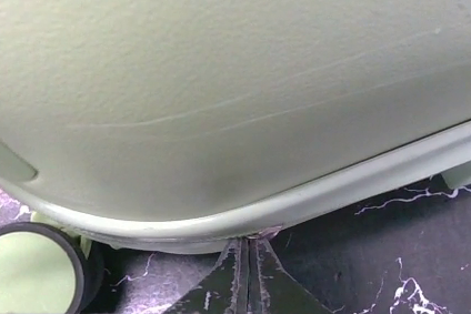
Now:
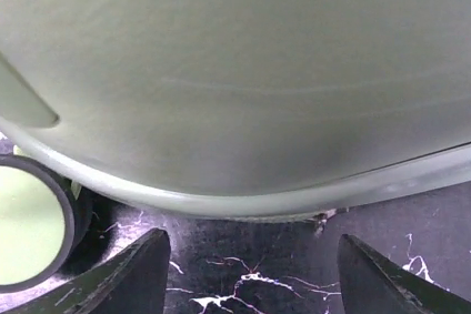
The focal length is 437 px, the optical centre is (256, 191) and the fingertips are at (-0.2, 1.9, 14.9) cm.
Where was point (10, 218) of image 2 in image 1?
[29, 275]
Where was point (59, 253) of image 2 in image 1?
[72, 303]
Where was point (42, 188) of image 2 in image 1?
[54, 246]
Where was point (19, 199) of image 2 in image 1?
[35, 258]
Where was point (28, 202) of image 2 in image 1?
[43, 260]
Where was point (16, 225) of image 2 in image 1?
[34, 281]
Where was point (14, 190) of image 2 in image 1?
[31, 251]
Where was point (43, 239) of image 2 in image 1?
[58, 290]
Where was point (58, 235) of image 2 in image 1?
[70, 287]
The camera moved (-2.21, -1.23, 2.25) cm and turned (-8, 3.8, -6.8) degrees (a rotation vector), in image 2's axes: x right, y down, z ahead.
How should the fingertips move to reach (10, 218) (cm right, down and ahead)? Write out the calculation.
In image 1: (29, 275)
Lens distortion: small
Corrected for the turn = (29, 275) rotated by (8, -3.8, 6.8) degrees = (-11, 185)
Disparity in y = 185 - 218 = -33 px
Pixels from centre = 185 - 191 = -6 px
Depth = (focal length · move down - pixels from centre · move ahead) / disparity = (437 · (-1.23) - (-6) · 2.25) / (-33) = (-537.51 - (-13.5)) / (-33) = -524.01 / (-33) = 15.9 cm
Right of the camera ≈ -9.1 cm
Down from the camera ≈ 1.0 cm
Offset = (right, down, depth) - fingertips = (-9.1, 1.0, 15.9) - (-0.2, 1.9, 14.9) = (-8.9, -0.9, 1.0) cm
Between the fingers? no
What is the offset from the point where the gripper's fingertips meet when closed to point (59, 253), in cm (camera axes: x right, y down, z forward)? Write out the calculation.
In image 1: (72, 303)
Lens distortion: small
Corrected for the turn = (72, 303) rotated by (8, -3.8, 6.8) degrees = (33, 218)
Disparity in y = 218 - 253 = -35 px
Pixels from centre = 218 - 191 = 27 px
Depth = (focal length · move down - pixels from centre · move ahead) / disparity = (437 · (-1.23) - 27 · 2.25) / (-35) = (-537.51 - 60.75) / (-35) = -598.26 / (-35) = 17.1 cm
Right of the camera = (x - centre x) · depth / focal length = (59 - 256) · 17.1 / 437 = -7.7 cm
Down from the camera = (y - centre y) · depth / focal length = (253 - 191) · 17.1 / 437 = 2.4 cm
Offset = (right, down, depth) - fingertips = (-7.7, 2.4, 17.1) - (-0.2, 1.9, 14.9) = (-7.5, 0.5, 2.2) cm
Between the fingers? no
